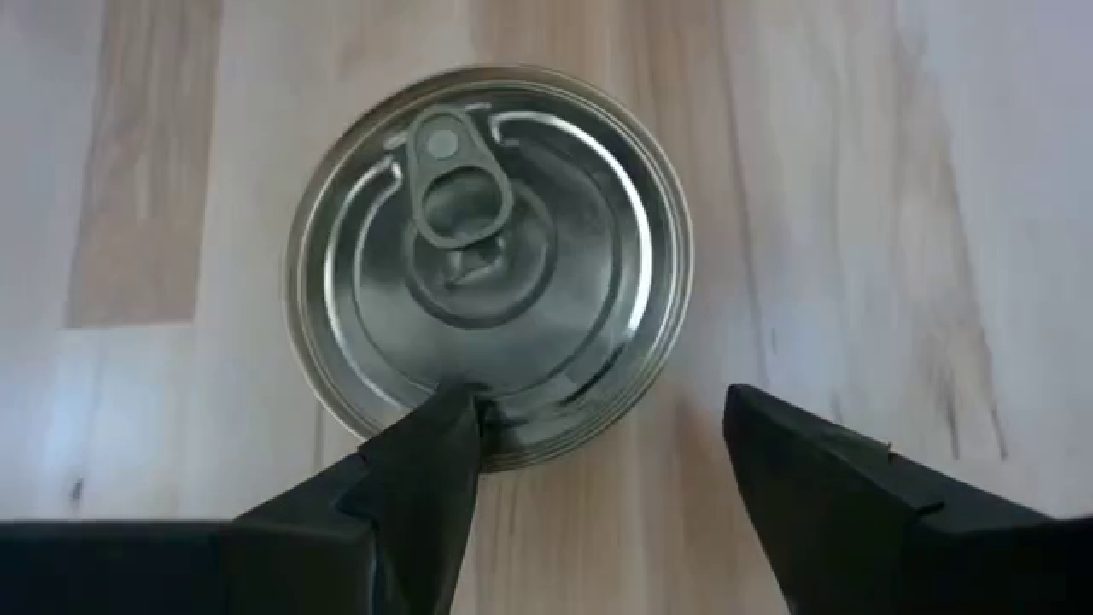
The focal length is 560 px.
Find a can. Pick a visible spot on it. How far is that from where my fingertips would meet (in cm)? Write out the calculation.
Where the fingertips would meet: at (608, 409), depth: about 10.9 cm
Can: at (487, 257), depth: about 11.5 cm
Forward = object depth - fingertip depth = 11.5 - 10.9 = 0.6 cm
Right of the fingertips: about -2.4 cm
Down from the fingertips: about -3.1 cm
Total distance = sqrt(forward^2 + right^2 + down^2) = sqrt(0.6^2 + (-2.4)^2 + (-3.1)^2) = 4.0 cm
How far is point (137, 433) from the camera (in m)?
0.16
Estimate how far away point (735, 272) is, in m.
0.14
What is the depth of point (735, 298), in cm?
14.4
